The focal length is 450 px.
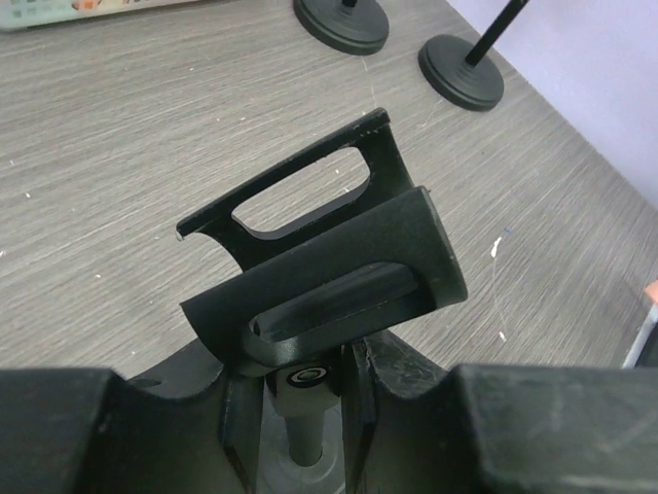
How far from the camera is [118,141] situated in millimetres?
314

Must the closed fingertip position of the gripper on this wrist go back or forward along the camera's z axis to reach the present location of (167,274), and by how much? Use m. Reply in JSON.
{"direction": "forward", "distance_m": 0.133}

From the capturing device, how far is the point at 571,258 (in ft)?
1.496

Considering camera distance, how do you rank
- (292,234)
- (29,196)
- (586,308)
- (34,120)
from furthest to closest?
1. (586,308)
2. (34,120)
3. (29,196)
4. (292,234)

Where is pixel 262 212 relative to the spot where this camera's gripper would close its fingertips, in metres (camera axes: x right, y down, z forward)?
(-0.041, -0.045, 0.186)

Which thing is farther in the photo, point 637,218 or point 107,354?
point 637,218

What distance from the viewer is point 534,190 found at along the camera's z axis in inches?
19.18

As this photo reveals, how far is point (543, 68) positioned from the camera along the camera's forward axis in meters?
0.609

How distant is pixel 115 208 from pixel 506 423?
30.2 cm

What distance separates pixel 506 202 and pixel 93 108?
15.14 inches

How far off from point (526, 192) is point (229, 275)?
0.340m

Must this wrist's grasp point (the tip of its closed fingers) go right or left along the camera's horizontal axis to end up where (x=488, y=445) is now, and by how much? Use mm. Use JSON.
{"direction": "right", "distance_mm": 22}

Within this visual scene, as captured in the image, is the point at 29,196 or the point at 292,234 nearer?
the point at 292,234

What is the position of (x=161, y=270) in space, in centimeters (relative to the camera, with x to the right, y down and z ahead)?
(-10.8, 1.5, 28.2)

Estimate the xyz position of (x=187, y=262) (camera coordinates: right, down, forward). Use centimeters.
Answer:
(-9.4, 1.1, 29.1)

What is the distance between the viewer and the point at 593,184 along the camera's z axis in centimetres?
54.2

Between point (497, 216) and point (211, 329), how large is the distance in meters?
0.405

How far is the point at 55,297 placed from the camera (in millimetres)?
248

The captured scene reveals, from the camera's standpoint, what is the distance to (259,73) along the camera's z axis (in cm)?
40.6

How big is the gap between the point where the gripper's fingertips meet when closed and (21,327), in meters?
0.182

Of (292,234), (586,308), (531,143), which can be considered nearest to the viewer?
(292,234)

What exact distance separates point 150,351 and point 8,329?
0.075 m

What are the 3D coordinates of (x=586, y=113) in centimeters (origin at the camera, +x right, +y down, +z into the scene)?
(33.9, -17.6, 59.9)

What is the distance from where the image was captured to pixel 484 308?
376 millimetres

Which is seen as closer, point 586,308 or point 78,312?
point 78,312

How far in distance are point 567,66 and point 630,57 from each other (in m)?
0.069

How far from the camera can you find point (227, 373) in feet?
0.269
